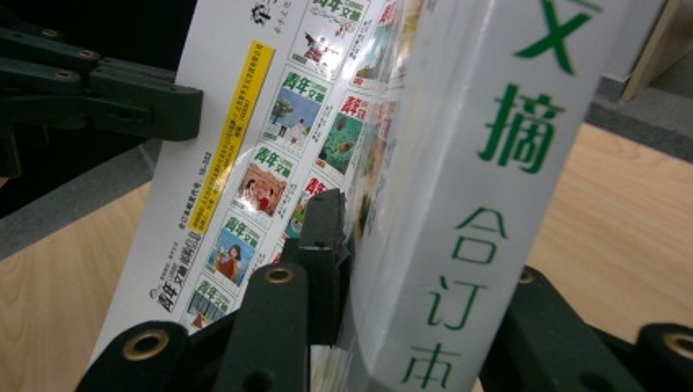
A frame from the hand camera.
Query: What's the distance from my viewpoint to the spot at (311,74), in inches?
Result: about 5.9 inches
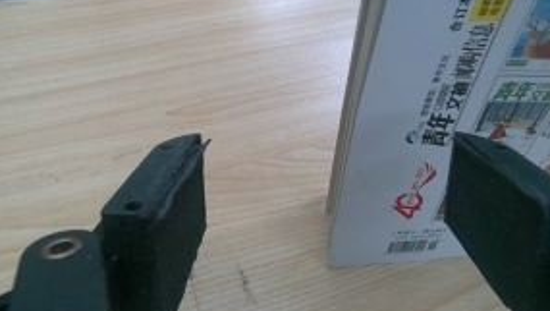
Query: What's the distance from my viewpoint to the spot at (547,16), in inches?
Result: about 4.7 inches
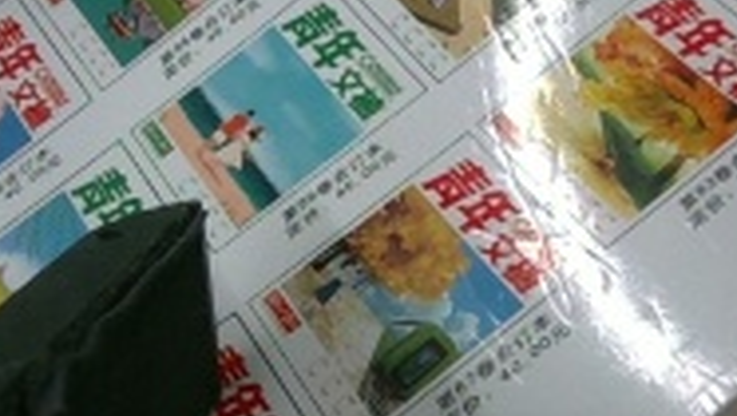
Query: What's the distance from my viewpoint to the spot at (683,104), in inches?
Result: about 4.3 inches
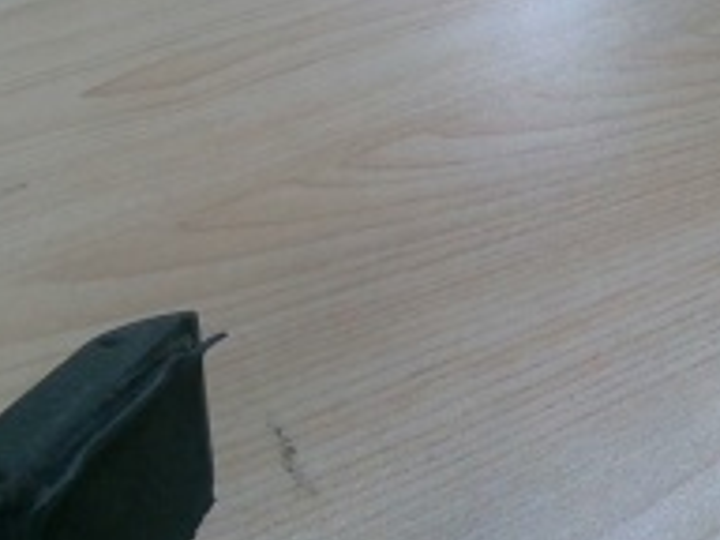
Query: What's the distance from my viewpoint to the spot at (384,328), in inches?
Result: about 6.6 inches
